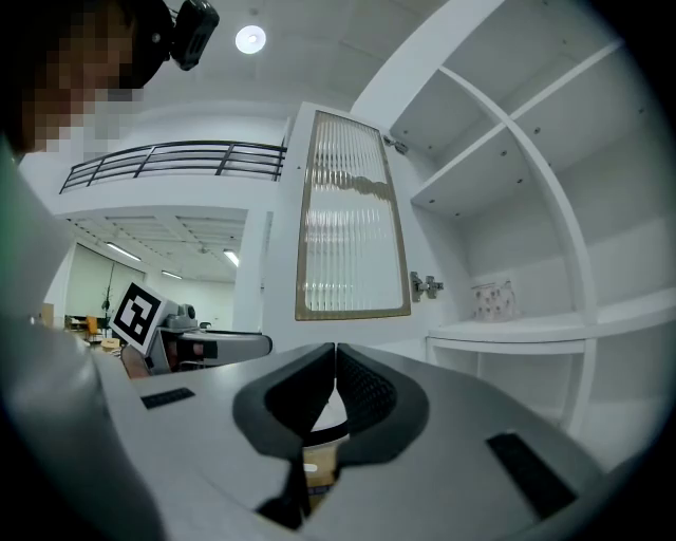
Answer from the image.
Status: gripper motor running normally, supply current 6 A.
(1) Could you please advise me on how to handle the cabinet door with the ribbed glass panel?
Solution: Please hold it by its frame and swing it slowly on its hinges, without pressing on the glass.
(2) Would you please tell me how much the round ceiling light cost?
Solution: Sorry, the photo can't tell me its price.
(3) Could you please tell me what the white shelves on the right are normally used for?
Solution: Storing or displaying things.
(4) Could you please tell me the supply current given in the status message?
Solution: The supply current is reported as 6 A.
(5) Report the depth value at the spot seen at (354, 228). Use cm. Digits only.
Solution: 28.9
